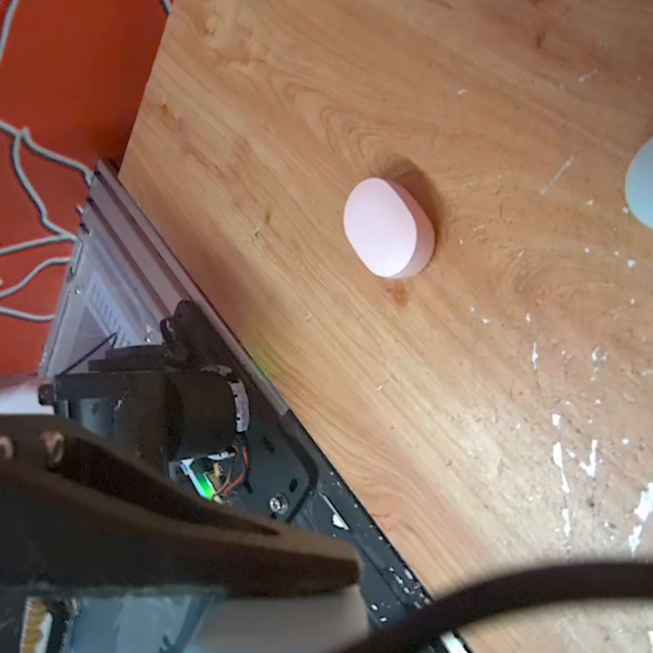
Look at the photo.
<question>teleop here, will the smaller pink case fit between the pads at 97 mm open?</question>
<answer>yes</answer>
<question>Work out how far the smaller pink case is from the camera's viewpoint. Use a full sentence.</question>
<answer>In this image, the depth of the smaller pink case is roughly 348 mm.</answer>
